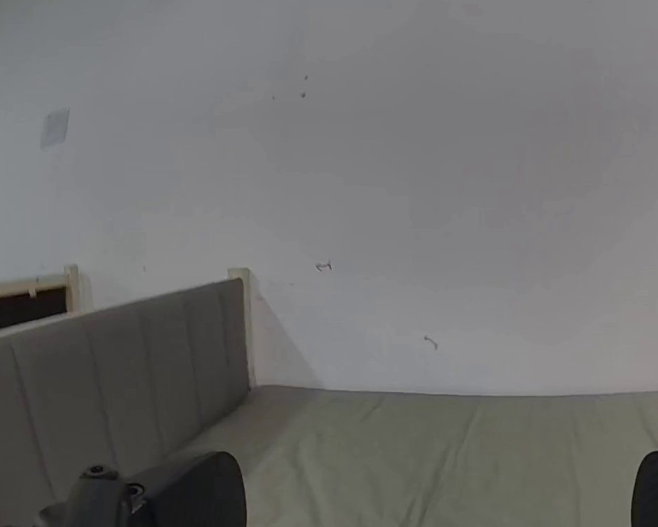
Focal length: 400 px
> Give the 3D distance separating pixel (263, 245) and pixel (341, 92). (Unit: cm) Answer in JSON.
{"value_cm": 53.2}
> What's the distance from my viewpoint to pixel (145, 93), in cm? Answer in JSON.
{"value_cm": 139.1}
> How far away does pixel (391, 158) sit from the point where this was shot, in cm? Answer in JSON.
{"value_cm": 113.6}
